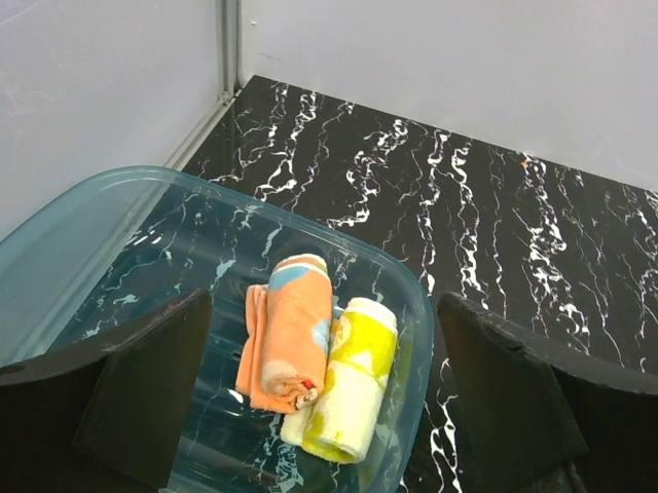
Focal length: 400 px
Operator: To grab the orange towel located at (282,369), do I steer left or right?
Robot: left
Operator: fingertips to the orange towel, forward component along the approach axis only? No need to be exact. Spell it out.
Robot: five centimetres
